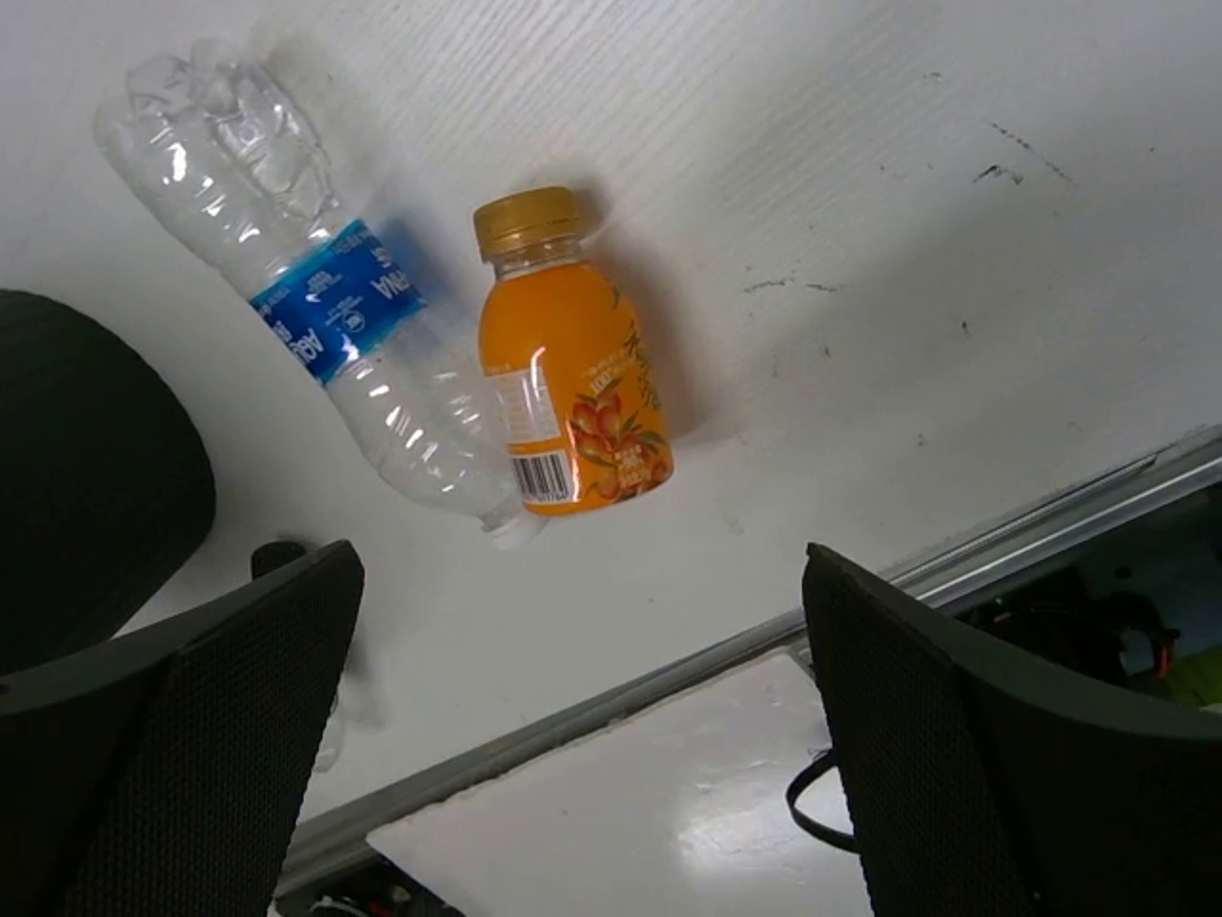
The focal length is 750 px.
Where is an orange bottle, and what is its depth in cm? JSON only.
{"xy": [569, 392], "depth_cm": 26.4}
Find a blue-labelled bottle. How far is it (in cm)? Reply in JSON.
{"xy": [325, 306], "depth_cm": 28.0}
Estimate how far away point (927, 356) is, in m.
0.29
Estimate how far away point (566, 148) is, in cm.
28.5
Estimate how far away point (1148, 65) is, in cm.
22.9
